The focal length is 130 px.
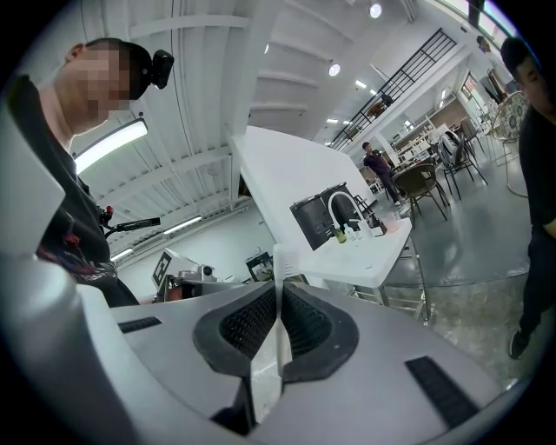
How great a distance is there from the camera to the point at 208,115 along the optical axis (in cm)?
136.7

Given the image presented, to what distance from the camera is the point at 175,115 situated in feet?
3.56

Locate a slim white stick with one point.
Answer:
(282, 262)

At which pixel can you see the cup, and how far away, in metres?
[393,225], 0.560 metres

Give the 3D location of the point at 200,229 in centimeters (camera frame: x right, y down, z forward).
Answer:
(-280.7, 40.8, 421.5)

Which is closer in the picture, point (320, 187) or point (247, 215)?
point (320, 187)

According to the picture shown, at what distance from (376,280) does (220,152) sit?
8.316ft

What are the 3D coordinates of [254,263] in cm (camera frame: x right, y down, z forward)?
(-49.9, 91.9, 254.5)

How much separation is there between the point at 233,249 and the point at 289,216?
3.48 metres

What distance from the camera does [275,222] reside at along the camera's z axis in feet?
5.23

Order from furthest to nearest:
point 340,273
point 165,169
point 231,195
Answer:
1. point 231,195
2. point 165,169
3. point 340,273

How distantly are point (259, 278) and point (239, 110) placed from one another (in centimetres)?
329.5

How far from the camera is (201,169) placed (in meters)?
2.31

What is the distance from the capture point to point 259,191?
1.63 metres

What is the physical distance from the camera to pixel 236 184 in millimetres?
3140

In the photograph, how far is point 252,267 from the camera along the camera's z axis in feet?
8.23

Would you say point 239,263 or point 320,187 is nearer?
point 320,187

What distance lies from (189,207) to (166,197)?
848 mm

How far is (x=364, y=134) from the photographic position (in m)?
4.31
